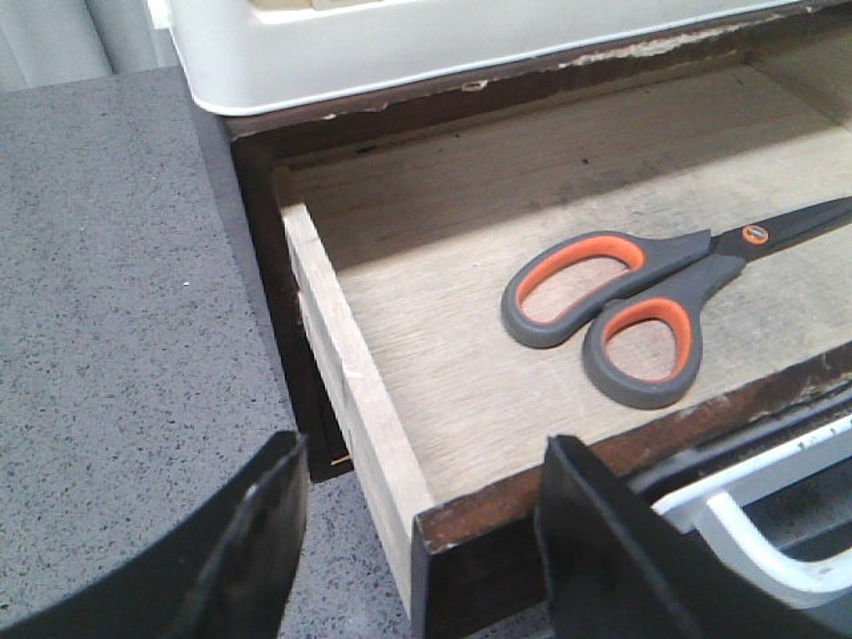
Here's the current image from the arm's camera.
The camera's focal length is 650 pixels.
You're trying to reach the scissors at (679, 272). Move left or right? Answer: right
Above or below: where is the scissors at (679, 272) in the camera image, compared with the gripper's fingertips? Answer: above
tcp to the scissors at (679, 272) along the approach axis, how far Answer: 15.6 cm
